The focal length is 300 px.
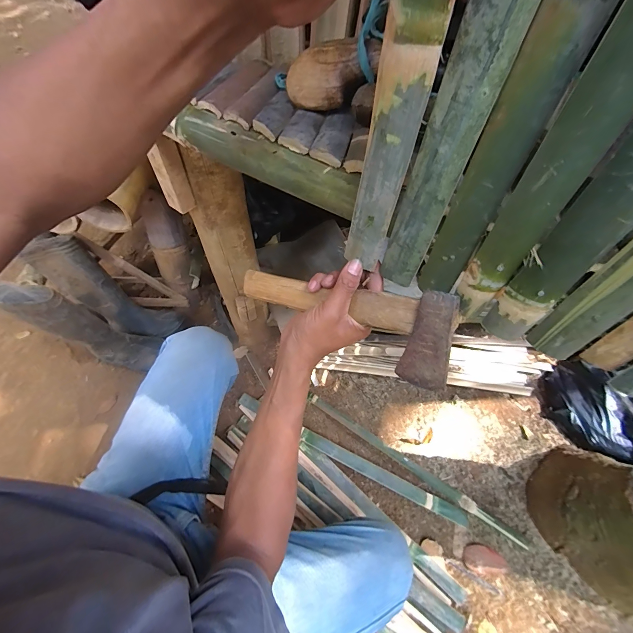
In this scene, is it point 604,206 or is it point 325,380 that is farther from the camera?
point 325,380

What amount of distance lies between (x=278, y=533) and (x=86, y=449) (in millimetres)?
774

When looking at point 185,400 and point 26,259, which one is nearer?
point 185,400

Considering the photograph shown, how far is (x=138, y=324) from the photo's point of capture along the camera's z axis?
886 mm

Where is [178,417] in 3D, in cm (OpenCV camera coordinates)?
(-23.3, 17.0, 50.2)

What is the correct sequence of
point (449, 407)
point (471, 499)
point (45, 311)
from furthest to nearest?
point (449, 407) > point (471, 499) > point (45, 311)

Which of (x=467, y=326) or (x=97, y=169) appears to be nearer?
(x=97, y=169)

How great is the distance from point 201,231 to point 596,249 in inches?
22.98

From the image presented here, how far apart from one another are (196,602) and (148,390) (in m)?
0.34

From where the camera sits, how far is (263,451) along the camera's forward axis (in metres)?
0.33

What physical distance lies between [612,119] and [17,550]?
1.378ft

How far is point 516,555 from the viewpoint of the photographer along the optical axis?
2.306ft

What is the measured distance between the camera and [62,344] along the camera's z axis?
100.7cm

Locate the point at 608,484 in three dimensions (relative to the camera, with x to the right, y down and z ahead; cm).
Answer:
(60.6, 34.8, 62.0)

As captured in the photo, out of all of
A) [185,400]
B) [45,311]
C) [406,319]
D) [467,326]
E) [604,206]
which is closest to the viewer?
[604,206]

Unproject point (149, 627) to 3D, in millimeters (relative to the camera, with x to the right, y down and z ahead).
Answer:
(-110, 205, 197)

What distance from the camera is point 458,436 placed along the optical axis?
33.11 inches

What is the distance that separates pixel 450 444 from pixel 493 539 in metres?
0.22

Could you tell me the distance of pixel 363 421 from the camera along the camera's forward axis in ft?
2.85

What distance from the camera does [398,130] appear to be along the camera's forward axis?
209 millimetres

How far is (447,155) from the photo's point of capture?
0.20 meters

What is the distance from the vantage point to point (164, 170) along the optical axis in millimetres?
463

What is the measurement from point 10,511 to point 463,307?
1.254ft
